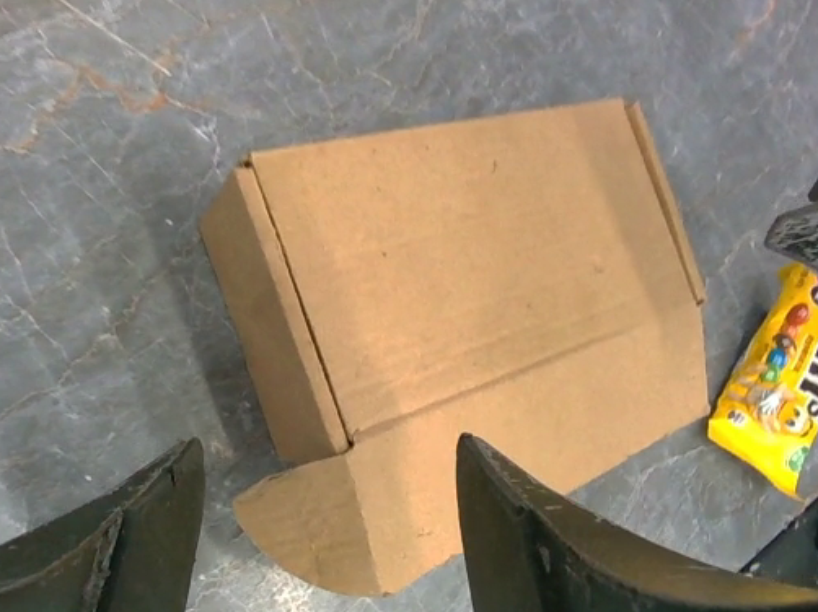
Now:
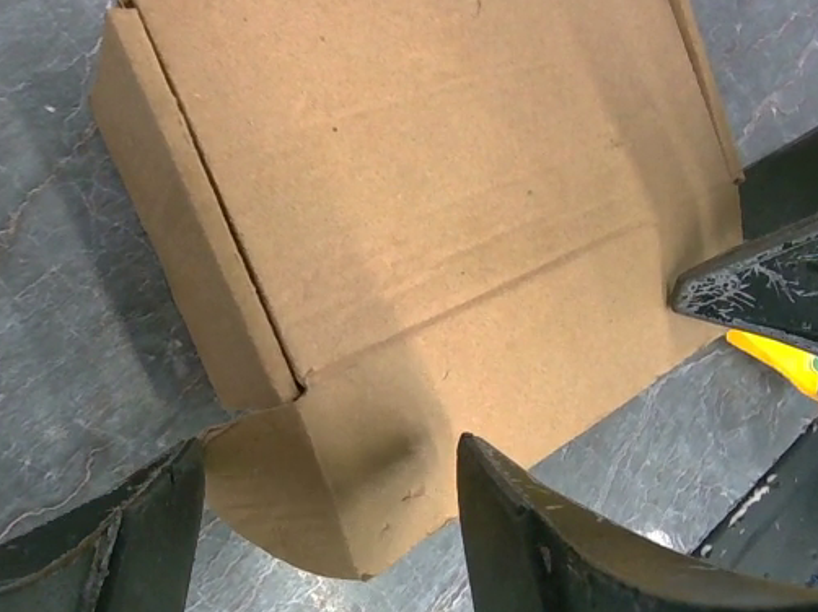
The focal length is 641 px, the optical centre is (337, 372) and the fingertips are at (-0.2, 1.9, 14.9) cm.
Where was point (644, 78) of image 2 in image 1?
[622, 220]
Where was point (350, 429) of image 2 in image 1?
[383, 477]
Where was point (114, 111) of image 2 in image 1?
[222, 231]
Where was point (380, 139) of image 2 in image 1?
[416, 262]
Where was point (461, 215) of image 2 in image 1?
[475, 320]
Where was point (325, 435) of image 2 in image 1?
[365, 480]
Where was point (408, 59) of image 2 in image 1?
[439, 204]
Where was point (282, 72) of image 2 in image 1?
[349, 212]
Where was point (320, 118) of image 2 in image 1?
[374, 245]
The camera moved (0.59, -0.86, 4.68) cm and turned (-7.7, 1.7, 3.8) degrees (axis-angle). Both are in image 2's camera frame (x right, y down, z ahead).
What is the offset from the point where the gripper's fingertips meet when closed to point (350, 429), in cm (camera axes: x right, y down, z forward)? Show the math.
Same point in image 1: (383, 477)
Lens distortion: small
Without the rotation = (383, 477) rotated by (7.7, -1.7, -3.8) degrees = (367, 387)
Shift in y = 387 - 429 = -42 px
Pixels from centre = 387 - 372 = 15 px
Depth = (focal length · move down - pixels from centre · move ahead) / shift = (641 · (-0.86) - 15 · 4.68) / (-42) = (-551.26 - 70.2) / (-42) = -621.46 / (-42) = 14.8 cm
Right of the camera = (x - centre x) · depth / focal length = (350 - 337) · 14.8 / 641 = 0.3 cm
Down from the camera = (y - centre y) · depth / focal length = (429 - 372) · 14.8 / 641 = 1.3 cm
Offset = (right, down, depth) - fingertips = (0.3, 1.3, 14.8) - (-0.2, 1.9, 14.9) = (0.5, -0.6, -0.1) cm
Between the fingers? yes
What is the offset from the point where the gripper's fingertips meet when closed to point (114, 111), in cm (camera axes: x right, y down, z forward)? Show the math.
Same point in image 1: (222, 231)
Lens distortion: small
Without the rotation = (222, 231) rotated by (7.7, -1.7, -3.8) degrees = (185, 145)
Shift in x = 185 - 114 = 71 px
Pixels from centre = 185 - 337 = -152 px
Depth = (focal length · move right - pixels from centre · move ahead) / shift = (641 · 0.59 - (-152) · 4.68) / 71 = (378.19 - (-711.36)) / 71 = 1089.55 / 71 = 15.3 cm
Right of the camera = (x - centre x) · depth / focal length = (114 - 337) · 15.3 / 641 = -5.3 cm
Down from the camera = (y - centre y) · depth / focal length = (111 - 372) · 15.3 / 641 = -6.2 cm
Offset = (right, down, depth) - fingertips = (-5.3, -6.2, 15.3) - (-0.2, 1.9, 14.9) = (-5.1, -8.1, 0.4) cm
Between the fingers? no
